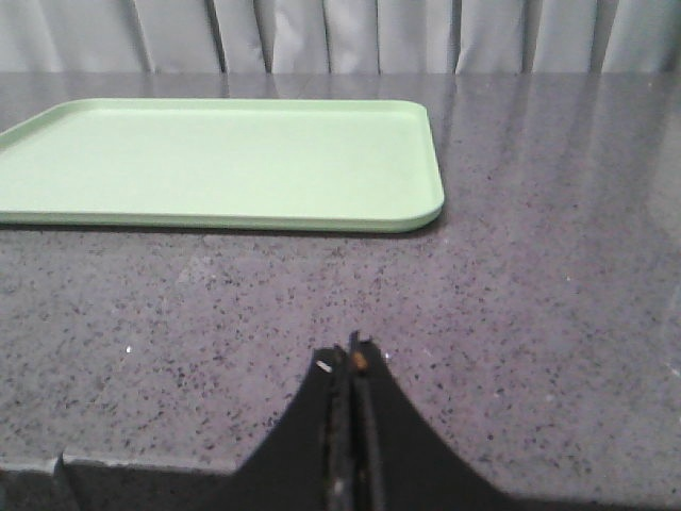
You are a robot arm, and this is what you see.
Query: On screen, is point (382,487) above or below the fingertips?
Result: Below.
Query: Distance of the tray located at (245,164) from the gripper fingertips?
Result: About 12.8 in.
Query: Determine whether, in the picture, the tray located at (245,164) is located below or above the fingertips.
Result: Above.
